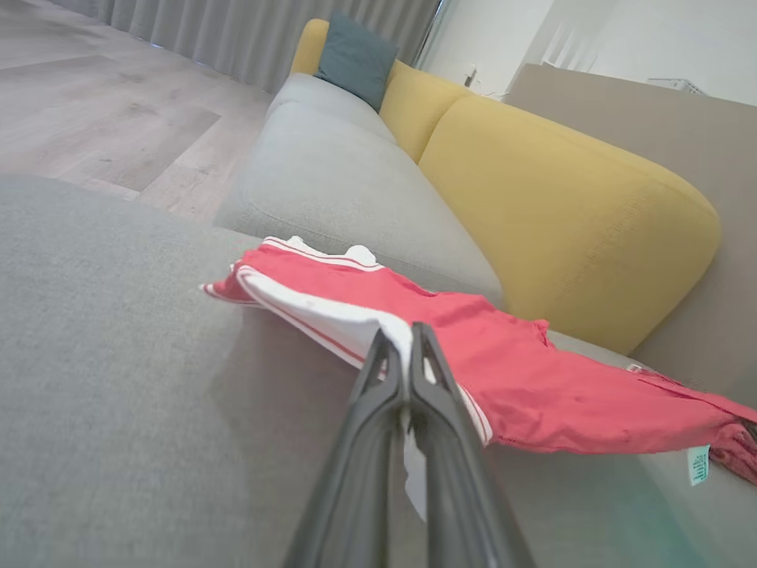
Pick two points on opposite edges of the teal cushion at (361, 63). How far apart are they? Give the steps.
Physical size ≈ 43.8 cm
Edges: (325, 42), (386, 78)
Apparent size = √((386 − 325)² + (78 − 42)²) = 71 px
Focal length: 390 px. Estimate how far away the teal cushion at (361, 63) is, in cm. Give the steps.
Distance from the camera = focal length × physical size / apparent size = 390 × 43.8 / 71 = 240.6 cm
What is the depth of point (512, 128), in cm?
108.3
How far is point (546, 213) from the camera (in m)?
0.833
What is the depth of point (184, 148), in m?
1.538
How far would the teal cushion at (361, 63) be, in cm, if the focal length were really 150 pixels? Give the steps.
Distance from the camera = focal length × physical size / apparent size = 150 × 43.8 / 71 = 92.5 cm
